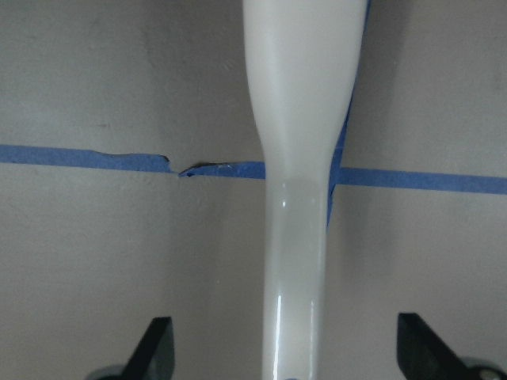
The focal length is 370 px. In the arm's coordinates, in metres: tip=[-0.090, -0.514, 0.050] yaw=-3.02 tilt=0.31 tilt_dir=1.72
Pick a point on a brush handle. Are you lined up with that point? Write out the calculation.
Brush handle: at (302, 43)
Spot straight below the gripper: (282, 323)
Offset right in the image ≈ 0.007 m
Offset up in the image ≈ 0.113 m
Image right, in the arm's axes = (cos(yaw), sin(yaw)) = (cos(-3.02), sin(-3.02)) = (-0.993, -0.121)
Image up, in the arm's axes = (-sin(yaw), cos(yaw)) = (0.121, -0.993)
Move = offset right × image right + offset up × image up = 0.007 × (-0.993, -0.121) + 0.113 × (0.121, -0.993) = (0.007, -0.113) m
Target = tip + move = (-0.090, -0.514) + (0.007, -0.113) = (-0.083, -0.627) m
Length of the move = √(0.007² + (-0.113)²) = 0.113 m
Lined up (within 0.02 m)? 0.113 ≥ 0.02, so no
